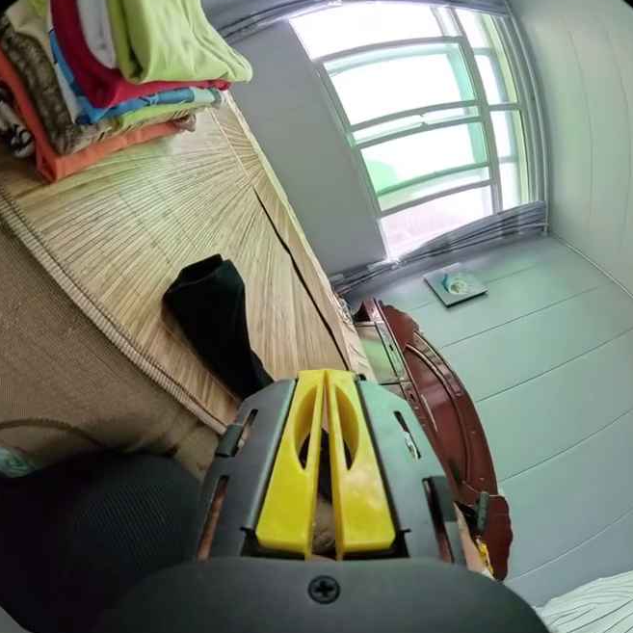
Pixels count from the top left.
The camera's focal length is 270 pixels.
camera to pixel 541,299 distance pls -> Depth: 2.63 m.
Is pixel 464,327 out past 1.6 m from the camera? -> Yes.
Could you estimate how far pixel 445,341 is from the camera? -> Roughly 2.76 m.
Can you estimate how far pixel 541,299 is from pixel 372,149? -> 2.62 m
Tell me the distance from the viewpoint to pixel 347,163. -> Approximately 2.80 m.
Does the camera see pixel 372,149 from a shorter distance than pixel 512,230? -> Yes.
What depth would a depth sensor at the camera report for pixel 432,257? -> I'd estimate 3.56 m.
